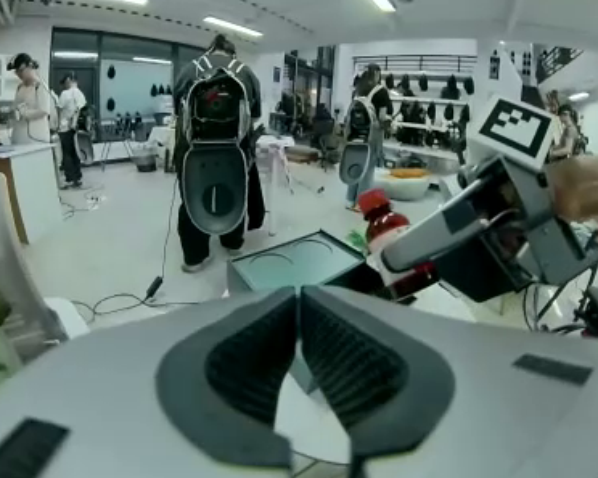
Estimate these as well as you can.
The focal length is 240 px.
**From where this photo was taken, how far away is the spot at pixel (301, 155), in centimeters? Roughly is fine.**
472 cm.

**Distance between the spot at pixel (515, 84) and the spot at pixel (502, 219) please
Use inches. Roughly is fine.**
241 in.

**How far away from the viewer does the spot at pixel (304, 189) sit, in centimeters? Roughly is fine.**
318 cm.

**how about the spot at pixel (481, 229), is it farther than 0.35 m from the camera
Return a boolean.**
False

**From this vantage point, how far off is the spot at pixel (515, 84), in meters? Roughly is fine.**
3.34 m.

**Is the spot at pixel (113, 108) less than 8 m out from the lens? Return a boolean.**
True

